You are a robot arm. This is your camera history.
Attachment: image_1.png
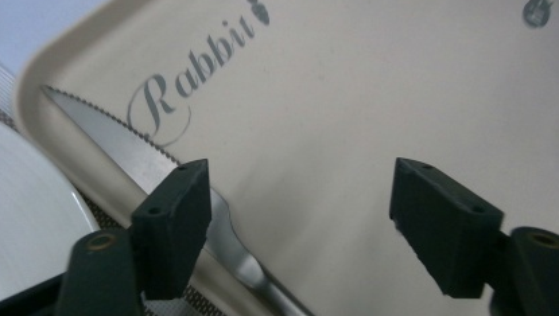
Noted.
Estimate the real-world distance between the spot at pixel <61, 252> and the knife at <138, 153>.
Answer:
2 in
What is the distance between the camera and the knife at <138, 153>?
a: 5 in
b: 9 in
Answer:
a
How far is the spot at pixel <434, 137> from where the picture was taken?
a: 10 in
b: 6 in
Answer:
b
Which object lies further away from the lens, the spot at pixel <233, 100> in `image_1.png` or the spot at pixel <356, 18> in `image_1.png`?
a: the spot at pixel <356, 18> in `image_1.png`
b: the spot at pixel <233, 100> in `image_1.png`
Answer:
a
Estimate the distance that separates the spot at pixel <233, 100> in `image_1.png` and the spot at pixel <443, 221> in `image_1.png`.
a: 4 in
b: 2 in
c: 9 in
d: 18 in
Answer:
a
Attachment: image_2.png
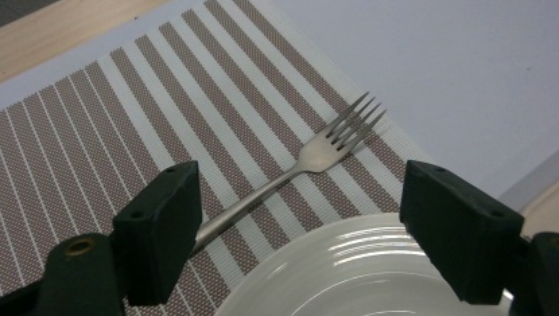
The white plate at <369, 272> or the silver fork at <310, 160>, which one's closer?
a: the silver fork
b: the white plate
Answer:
b
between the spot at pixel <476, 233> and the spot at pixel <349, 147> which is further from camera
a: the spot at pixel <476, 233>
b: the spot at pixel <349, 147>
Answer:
b
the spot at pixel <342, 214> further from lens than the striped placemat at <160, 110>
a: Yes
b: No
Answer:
b
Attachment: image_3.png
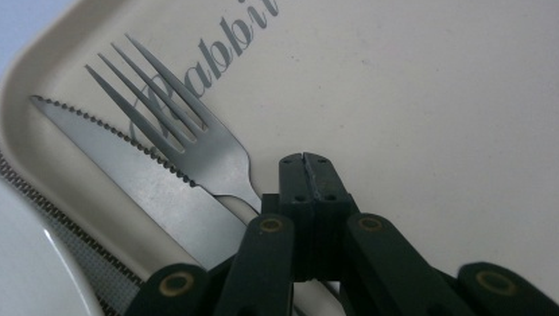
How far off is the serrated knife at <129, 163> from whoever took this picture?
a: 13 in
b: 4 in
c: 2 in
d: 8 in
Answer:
b
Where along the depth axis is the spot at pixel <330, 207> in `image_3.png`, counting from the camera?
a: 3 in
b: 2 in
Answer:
a
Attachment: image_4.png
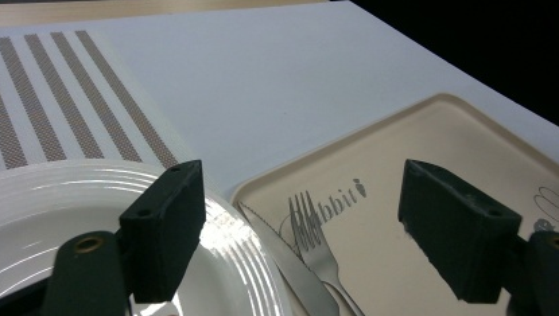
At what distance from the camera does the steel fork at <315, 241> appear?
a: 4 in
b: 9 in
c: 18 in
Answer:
b
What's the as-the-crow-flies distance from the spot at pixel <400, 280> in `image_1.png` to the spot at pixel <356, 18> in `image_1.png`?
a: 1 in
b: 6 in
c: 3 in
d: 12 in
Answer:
b
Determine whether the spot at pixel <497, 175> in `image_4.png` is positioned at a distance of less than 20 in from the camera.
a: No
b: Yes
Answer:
b
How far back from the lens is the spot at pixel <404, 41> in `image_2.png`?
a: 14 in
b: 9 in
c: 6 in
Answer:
b
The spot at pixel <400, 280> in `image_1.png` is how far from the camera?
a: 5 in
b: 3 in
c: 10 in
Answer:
a
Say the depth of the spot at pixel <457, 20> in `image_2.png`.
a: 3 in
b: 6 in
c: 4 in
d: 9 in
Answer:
d
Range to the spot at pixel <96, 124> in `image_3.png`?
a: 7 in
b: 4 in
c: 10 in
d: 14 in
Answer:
b
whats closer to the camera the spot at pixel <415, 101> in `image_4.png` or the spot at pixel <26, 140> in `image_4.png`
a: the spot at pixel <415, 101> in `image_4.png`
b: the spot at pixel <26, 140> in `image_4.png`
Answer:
b
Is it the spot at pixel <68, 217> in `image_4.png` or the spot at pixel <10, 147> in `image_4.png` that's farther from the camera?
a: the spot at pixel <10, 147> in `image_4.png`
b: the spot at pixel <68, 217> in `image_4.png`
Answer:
a
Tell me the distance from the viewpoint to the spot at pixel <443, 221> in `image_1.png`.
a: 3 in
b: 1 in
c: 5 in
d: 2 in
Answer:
a
